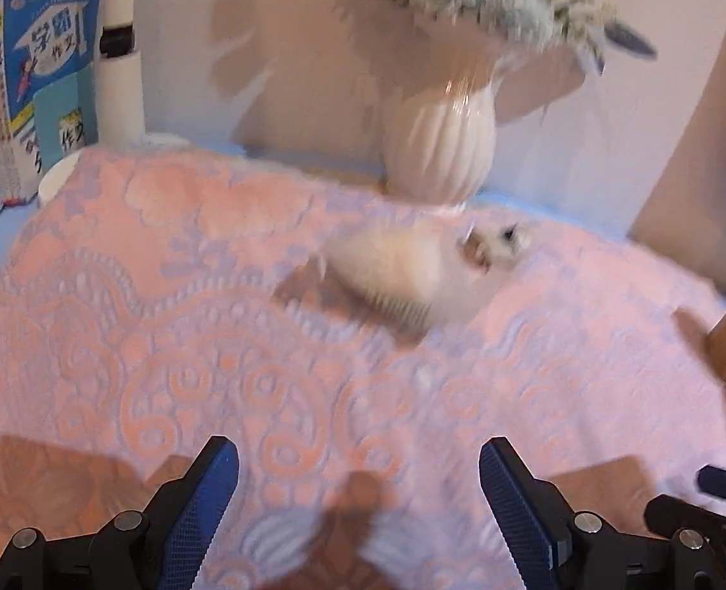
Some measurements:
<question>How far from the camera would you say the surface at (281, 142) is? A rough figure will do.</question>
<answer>39 cm</answer>
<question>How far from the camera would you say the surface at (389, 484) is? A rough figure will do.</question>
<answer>15 cm</answer>
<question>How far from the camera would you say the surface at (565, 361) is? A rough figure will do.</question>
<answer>22 cm</answer>
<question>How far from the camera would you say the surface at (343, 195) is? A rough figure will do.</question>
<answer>31 cm</answer>
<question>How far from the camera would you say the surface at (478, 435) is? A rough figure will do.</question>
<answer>17 cm</answer>
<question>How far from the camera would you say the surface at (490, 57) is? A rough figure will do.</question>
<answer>24 cm</answer>
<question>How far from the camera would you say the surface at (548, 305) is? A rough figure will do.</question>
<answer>26 cm</answer>
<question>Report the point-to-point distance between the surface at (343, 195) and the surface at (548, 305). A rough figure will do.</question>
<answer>18 cm</answer>
